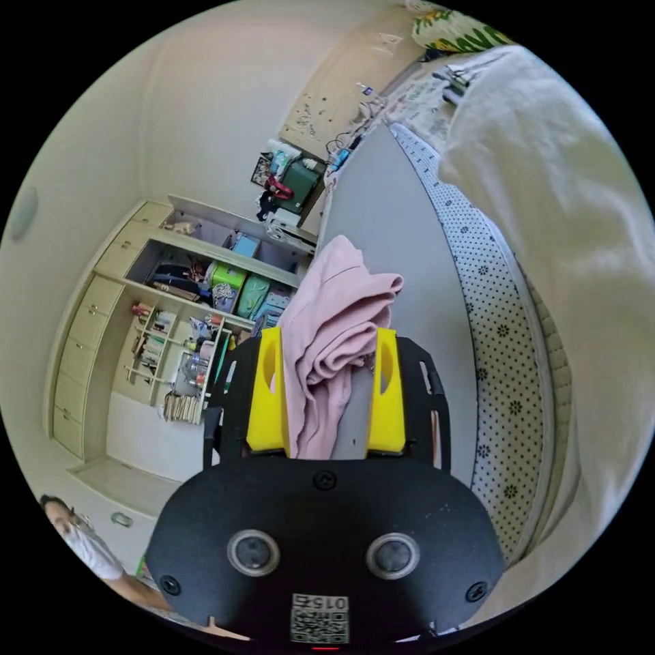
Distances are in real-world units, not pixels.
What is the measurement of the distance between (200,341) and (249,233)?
183.8 cm

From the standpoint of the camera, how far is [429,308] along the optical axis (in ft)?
0.742

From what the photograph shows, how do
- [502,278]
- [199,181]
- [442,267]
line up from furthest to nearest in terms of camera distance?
[199,181], [442,267], [502,278]

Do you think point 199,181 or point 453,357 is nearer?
point 453,357

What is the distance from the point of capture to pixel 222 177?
1.839 metres

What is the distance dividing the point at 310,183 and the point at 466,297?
2.183 metres

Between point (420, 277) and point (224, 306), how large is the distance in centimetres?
265.6

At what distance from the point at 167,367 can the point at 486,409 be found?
3206 millimetres

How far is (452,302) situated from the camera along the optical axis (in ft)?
0.643

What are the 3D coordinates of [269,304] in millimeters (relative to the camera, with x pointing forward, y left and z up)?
(2742, 913, 428)

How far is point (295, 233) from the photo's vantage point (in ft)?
6.872

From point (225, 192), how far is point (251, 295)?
1.561 metres

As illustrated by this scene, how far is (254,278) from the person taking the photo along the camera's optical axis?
2.604m

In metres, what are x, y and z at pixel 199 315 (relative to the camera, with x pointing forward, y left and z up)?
(2.309, 1.811, 0.251)

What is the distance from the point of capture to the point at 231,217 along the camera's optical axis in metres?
2.381

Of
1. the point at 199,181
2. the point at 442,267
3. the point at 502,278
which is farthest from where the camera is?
the point at 199,181

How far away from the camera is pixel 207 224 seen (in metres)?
2.536

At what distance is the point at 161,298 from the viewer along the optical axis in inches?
77.14

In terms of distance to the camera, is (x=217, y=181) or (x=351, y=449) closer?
(x=351, y=449)

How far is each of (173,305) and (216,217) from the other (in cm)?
149.1

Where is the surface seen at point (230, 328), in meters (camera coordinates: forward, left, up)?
(2.432, 1.363, 0.073)

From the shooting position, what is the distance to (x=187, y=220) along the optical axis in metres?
2.369

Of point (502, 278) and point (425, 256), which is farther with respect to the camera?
point (425, 256)
